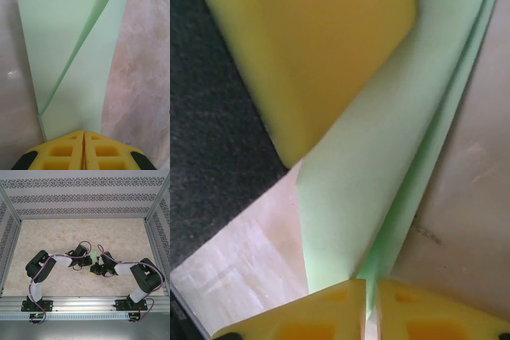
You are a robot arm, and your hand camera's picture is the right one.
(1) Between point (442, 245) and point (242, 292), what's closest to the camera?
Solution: point (442, 245)
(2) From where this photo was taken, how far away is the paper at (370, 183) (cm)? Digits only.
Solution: 8.8
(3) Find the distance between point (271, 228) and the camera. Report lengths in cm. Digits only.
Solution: 15.7
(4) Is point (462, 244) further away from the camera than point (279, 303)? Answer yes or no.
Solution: No.
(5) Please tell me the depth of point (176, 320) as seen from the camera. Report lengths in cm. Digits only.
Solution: 39.9
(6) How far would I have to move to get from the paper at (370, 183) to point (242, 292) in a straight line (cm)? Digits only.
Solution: 16.0
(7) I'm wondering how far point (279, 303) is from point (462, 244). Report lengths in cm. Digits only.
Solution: 12.3
